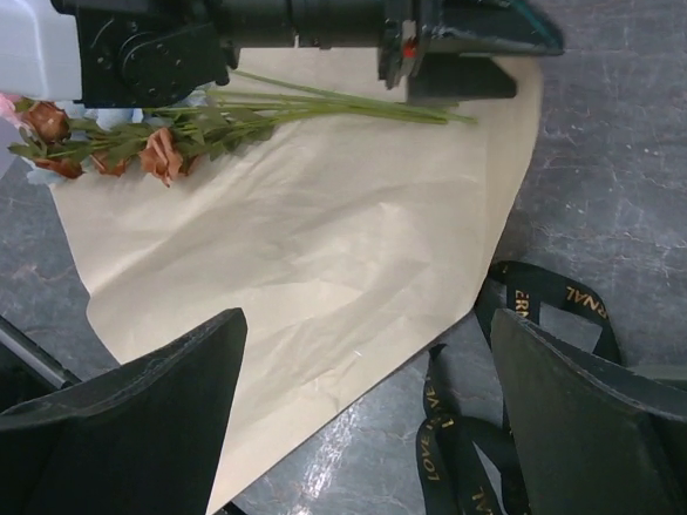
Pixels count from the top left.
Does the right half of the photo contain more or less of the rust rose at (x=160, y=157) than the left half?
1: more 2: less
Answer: 2: less
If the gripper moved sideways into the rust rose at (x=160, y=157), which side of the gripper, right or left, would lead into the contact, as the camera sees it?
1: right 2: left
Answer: 2: left
